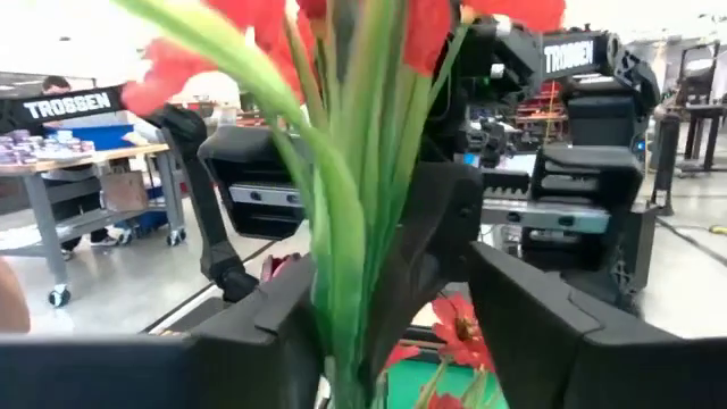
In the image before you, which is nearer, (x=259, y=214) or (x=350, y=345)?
(x=350, y=345)

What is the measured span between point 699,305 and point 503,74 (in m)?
2.711

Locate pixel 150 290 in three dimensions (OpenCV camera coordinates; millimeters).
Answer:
(-1556, 646, 2708)

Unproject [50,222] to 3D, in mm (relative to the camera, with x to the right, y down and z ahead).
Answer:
(-2238, 143, 2637)

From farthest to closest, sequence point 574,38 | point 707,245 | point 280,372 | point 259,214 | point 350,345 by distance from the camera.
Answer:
point 707,245, point 574,38, point 259,214, point 350,345, point 280,372

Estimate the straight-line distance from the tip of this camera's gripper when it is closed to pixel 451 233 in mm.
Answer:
34

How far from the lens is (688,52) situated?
4218 mm

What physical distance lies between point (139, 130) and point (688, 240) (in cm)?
463.2

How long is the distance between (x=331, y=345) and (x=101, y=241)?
433.7 cm

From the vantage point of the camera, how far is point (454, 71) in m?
0.144

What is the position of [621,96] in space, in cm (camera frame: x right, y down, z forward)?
(28.0, -11.4, 39.6)

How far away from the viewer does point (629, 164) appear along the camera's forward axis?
0.137 m

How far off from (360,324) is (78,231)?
11.919 feet

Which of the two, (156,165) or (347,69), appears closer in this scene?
(347,69)

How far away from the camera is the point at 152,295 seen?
2.634 m

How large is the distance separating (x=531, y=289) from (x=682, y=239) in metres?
3.827

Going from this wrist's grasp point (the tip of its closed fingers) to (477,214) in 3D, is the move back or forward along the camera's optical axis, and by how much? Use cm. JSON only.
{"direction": "forward", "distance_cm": 2.8}

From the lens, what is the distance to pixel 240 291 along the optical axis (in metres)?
0.673

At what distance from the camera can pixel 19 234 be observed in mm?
2812

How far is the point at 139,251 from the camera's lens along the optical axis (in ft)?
11.217

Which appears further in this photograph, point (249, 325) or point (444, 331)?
point (444, 331)

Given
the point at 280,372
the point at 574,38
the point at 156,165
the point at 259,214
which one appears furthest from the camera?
the point at 156,165

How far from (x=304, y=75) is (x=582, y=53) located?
346 millimetres

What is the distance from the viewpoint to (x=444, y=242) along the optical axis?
0.440 feet

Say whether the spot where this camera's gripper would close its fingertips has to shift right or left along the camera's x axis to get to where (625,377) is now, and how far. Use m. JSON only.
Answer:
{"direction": "right", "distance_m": 0.026}

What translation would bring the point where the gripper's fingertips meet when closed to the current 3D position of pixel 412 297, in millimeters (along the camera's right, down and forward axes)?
(5, 11, 8)

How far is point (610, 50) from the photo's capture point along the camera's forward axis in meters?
0.355
